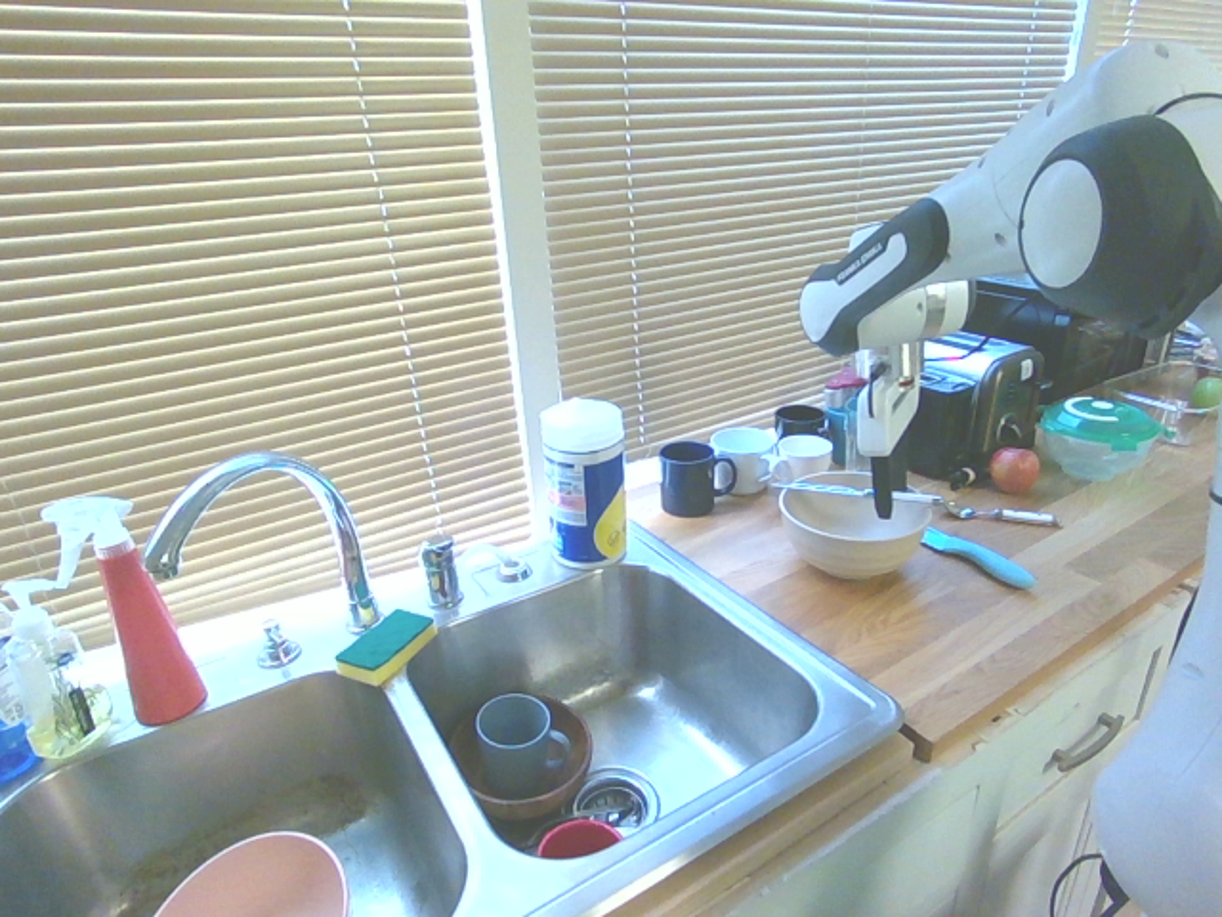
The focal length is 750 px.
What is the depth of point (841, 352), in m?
0.793
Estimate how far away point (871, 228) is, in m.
0.848
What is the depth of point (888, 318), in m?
0.768
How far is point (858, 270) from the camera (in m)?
0.704
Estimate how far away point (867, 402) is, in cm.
84.4
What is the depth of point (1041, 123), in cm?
50.3
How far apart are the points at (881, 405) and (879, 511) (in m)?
0.155
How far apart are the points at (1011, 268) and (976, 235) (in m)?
0.043
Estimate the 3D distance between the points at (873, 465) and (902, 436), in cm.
10.1
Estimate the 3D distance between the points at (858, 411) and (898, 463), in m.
0.174
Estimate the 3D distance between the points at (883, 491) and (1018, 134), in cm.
47.6
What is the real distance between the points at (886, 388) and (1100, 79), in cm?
42.1
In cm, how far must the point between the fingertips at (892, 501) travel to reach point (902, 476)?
4.5
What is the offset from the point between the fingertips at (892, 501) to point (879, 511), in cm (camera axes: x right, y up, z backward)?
-3.0, -1.0, 3.7
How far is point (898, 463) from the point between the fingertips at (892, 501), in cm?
5.5
